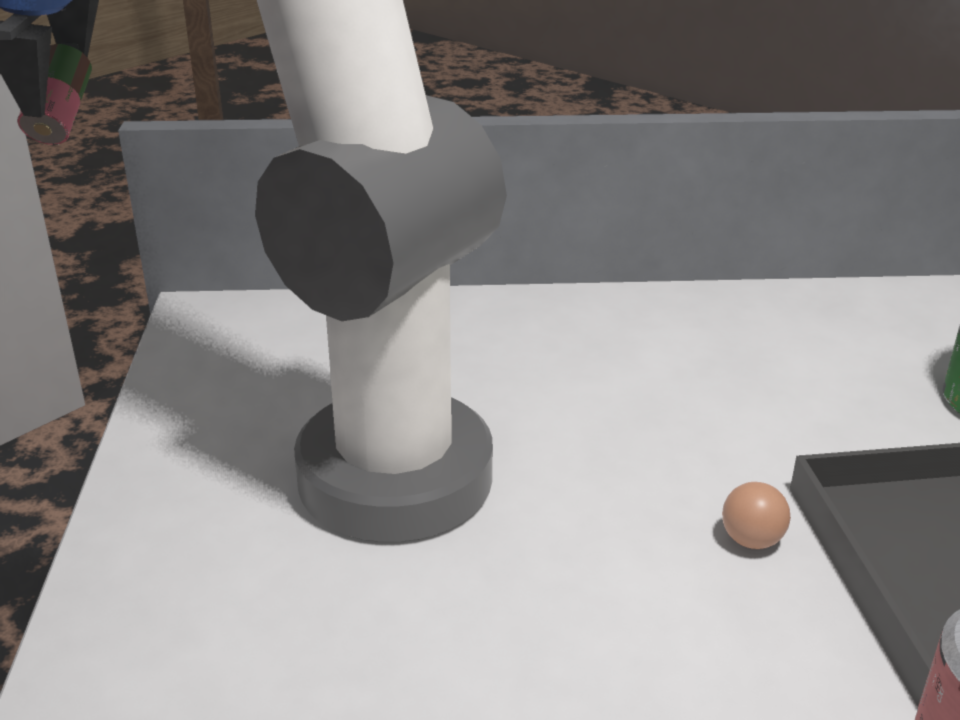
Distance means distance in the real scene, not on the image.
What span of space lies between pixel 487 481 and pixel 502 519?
0.084 ft

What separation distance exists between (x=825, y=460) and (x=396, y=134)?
13.51 inches

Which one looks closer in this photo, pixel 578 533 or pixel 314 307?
pixel 314 307

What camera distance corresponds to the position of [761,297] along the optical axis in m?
0.936

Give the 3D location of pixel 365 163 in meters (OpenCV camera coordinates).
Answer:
(-0.058, -0.099, 0.560)

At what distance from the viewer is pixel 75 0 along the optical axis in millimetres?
749

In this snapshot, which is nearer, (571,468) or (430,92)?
(571,468)

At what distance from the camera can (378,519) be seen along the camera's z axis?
657mm

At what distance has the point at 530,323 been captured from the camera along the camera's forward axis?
2.942 ft

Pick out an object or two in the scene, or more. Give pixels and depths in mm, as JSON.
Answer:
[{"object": "ball", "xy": [756, 515], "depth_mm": 645}]

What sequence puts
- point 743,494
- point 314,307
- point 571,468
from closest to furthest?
point 314,307, point 743,494, point 571,468

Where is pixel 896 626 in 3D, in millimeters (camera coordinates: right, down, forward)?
(219, 140, 584)

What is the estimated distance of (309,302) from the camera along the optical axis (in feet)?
2.004

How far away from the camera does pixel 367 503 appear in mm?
653

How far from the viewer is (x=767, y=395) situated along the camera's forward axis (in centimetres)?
81.0

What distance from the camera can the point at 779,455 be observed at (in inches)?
29.45

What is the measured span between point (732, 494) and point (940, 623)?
0.433 feet

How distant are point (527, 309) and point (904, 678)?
0.436 metres
